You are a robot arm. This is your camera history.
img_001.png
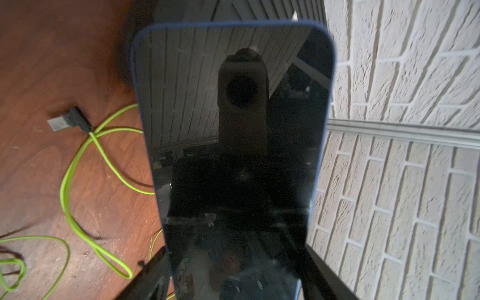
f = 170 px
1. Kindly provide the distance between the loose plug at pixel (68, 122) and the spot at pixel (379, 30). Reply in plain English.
That's roughly 0.493 meters.
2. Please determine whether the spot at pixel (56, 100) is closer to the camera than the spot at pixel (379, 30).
yes
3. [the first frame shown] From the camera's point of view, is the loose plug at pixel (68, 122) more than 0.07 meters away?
yes
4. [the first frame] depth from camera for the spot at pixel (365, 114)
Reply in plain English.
Its depth is about 0.561 meters.
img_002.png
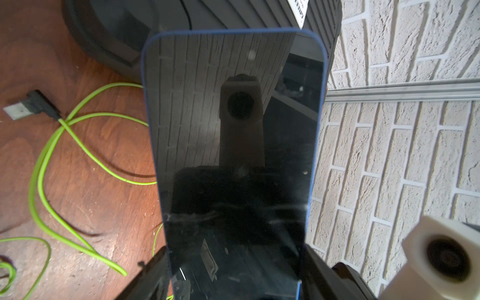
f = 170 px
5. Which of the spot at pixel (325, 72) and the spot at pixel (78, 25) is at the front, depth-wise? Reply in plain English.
The spot at pixel (325, 72) is closer.
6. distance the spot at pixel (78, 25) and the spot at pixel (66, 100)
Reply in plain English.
About 0.063 meters, straight-line.
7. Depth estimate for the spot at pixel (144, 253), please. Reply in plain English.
Roughly 0.192 meters from the viewpoint.
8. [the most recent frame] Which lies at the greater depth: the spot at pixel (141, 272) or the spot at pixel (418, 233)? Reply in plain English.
The spot at pixel (418, 233), I'd say.
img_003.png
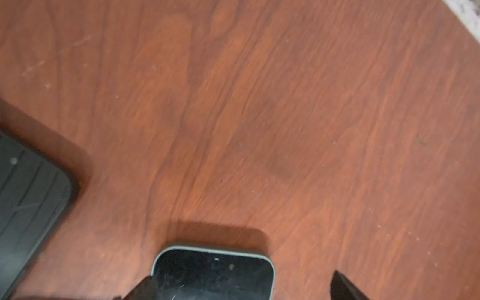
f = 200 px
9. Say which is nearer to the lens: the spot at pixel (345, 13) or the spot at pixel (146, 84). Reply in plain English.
It's the spot at pixel (146, 84).
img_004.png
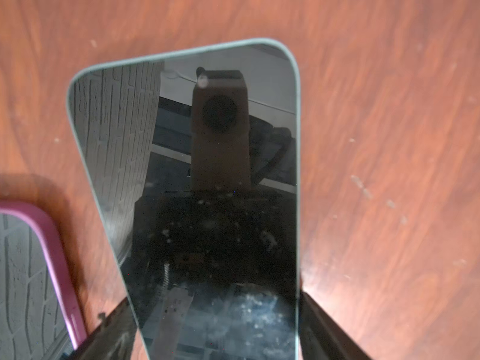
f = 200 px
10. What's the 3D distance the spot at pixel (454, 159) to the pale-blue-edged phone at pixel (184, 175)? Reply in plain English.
About 0.104 meters.
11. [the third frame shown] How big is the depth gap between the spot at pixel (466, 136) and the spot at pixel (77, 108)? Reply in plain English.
My estimate is 0.068 meters.
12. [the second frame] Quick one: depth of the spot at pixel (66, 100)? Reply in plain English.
Maybe 0.127 meters.
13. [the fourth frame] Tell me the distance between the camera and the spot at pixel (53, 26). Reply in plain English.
Approximately 0.060 meters.
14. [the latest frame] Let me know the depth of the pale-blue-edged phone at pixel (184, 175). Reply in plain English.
About 0.072 meters.
